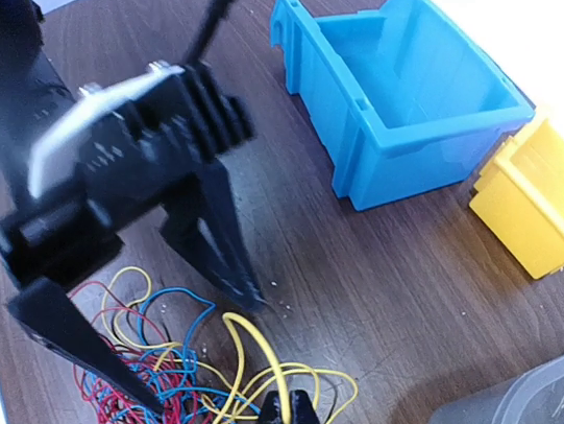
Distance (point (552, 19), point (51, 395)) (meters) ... 0.702
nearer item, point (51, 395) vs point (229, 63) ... point (51, 395)
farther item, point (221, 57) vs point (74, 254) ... point (221, 57)
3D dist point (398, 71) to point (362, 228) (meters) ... 0.212
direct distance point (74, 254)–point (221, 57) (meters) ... 0.337
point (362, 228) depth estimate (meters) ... 0.301
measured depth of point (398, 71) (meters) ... 0.385
